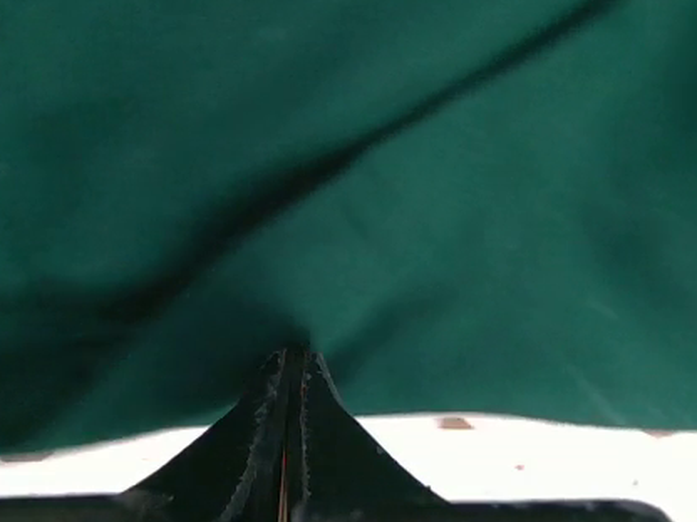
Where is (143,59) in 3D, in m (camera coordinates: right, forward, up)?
(-0.035, 0.109, 0.034)

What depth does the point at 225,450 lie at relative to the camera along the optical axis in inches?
3.47

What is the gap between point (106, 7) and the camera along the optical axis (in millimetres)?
102

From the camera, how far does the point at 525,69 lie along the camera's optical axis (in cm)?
12.2

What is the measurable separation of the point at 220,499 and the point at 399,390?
0.310 feet

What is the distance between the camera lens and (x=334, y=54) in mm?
115

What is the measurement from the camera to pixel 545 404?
0.16 meters

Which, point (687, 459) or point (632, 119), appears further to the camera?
point (687, 459)

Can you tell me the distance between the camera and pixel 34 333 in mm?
142

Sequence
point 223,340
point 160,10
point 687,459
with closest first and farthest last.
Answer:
point 160,10, point 223,340, point 687,459

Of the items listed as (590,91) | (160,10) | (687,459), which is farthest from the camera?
(687,459)

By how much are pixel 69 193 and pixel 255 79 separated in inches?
1.67

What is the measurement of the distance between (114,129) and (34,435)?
0.255 ft

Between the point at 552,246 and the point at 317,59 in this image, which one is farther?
the point at 552,246

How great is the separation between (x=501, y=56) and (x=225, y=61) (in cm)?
5.0

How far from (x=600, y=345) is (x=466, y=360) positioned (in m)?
0.03

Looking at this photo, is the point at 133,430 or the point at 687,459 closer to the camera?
the point at 133,430

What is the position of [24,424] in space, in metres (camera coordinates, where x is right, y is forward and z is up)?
(-0.074, 0.147, -0.037)

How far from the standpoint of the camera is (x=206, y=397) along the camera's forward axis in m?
0.15

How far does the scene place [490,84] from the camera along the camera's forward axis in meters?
0.12

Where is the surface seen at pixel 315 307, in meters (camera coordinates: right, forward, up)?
(-0.007, 0.143, -0.010)

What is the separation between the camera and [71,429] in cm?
15.0
